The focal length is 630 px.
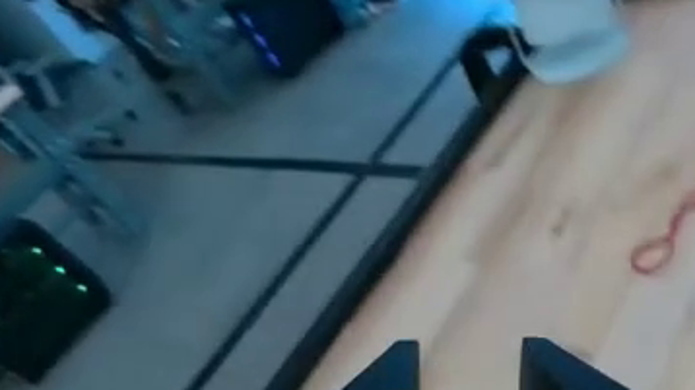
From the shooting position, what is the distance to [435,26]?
10.419 feet

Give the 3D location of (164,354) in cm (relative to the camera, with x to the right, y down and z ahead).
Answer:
(-66.1, 58.1, 231.9)

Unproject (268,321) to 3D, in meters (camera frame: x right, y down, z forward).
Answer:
(-0.259, 0.424, 2.115)

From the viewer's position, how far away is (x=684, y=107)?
53.5 centimetres

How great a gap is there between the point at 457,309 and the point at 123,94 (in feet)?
14.82

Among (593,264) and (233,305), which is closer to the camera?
(593,264)

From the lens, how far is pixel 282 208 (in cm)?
263.3

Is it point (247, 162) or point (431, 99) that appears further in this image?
point (247, 162)

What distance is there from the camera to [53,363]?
271.9 centimetres

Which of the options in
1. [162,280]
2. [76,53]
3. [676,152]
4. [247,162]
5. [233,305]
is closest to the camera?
[676,152]

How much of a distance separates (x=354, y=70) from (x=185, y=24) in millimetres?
928

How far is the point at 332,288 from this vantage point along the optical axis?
6.762 ft

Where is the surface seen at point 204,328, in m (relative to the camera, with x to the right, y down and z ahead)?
(-0.508, 0.485, 2.291)

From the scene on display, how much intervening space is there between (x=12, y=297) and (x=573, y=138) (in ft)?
8.66

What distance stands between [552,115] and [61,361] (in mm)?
2626

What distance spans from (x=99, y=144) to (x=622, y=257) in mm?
4476

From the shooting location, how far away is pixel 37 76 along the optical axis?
14.042 ft

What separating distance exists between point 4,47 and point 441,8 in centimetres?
273.5

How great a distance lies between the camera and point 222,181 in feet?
10.33

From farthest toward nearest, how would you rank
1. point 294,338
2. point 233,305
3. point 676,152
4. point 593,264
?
point 233,305
point 294,338
point 676,152
point 593,264

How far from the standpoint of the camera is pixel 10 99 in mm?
3039

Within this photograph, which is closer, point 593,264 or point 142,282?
point 593,264

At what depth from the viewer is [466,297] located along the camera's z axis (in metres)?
0.50
